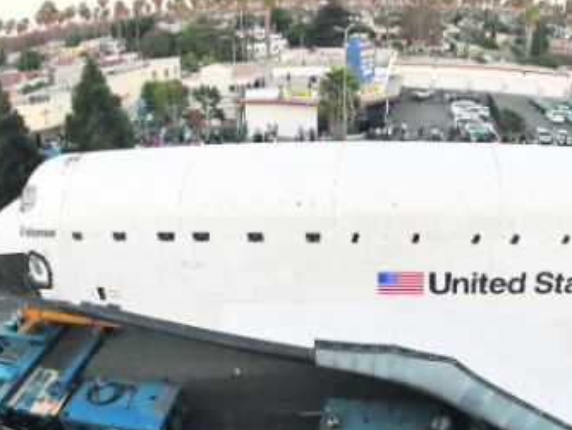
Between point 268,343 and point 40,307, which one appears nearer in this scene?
point 268,343

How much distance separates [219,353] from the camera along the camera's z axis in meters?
16.9

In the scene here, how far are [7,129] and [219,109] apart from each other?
2222 centimetres

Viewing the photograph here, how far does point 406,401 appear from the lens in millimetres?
12857

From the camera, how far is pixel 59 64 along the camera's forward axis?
70625 mm

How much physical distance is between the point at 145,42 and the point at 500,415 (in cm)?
7654

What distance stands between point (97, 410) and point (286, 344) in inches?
180

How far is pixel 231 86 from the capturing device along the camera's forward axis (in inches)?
1986

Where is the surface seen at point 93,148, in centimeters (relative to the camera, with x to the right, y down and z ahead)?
(-868, -305, 3070)

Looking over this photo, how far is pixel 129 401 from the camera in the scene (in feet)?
45.4

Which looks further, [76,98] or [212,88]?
[212,88]

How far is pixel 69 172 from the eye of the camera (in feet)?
46.3

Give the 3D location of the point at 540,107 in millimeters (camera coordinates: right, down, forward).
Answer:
(20254, -8674, 46097)

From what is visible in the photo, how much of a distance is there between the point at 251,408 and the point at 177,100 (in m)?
32.6

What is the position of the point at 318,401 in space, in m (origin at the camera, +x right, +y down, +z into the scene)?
(0.81, 4.49, 14.64)

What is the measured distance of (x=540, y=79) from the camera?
51.2 m

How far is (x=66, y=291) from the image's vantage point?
554 inches

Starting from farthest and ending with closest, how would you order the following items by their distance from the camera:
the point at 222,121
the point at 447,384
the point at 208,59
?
the point at 208,59 > the point at 222,121 > the point at 447,384

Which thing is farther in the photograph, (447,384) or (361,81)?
(361,81)

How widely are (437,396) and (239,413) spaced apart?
5.54m

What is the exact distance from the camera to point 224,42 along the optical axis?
6923 cm

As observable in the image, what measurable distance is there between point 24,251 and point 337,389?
299 inches

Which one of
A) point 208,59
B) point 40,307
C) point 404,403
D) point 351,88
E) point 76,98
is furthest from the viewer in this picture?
point 208,59
